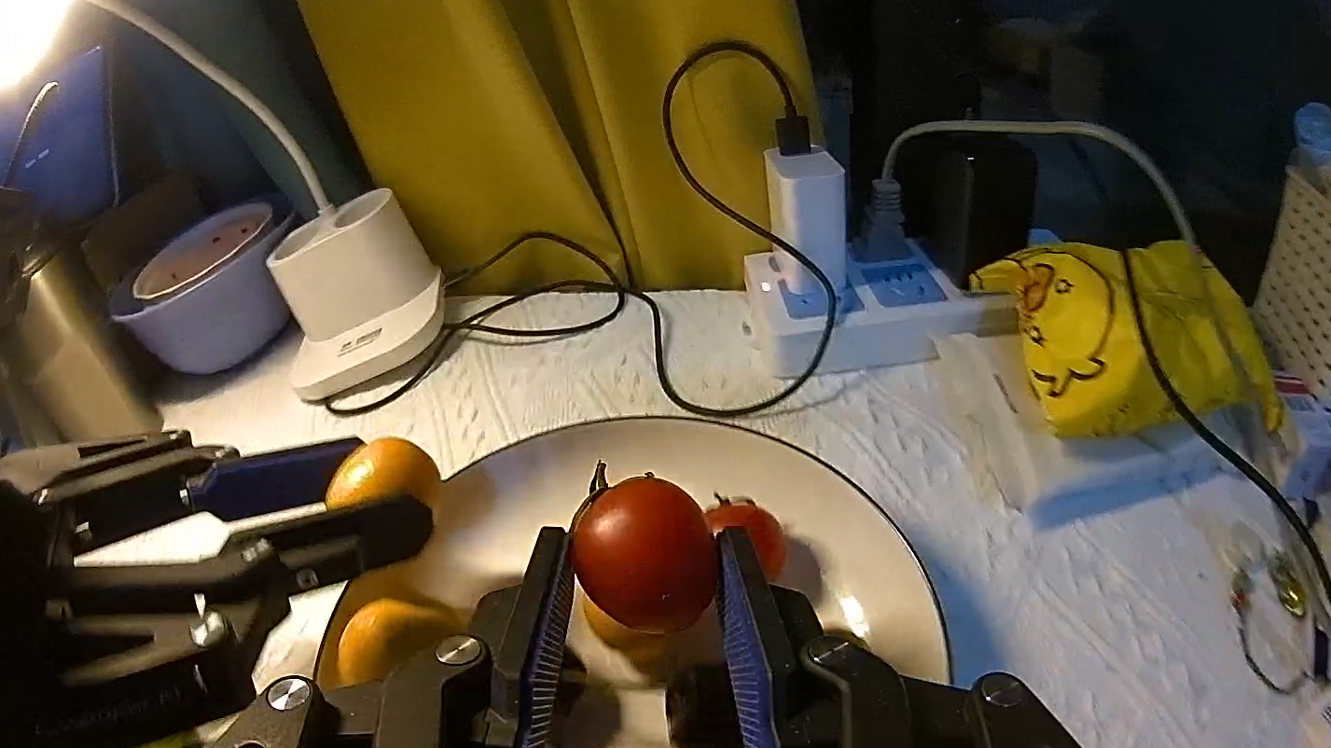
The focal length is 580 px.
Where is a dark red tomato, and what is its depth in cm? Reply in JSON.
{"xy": [641, 541], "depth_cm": 10.9}
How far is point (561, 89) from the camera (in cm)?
25.2
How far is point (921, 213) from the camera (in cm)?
24.3
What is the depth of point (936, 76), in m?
0.25
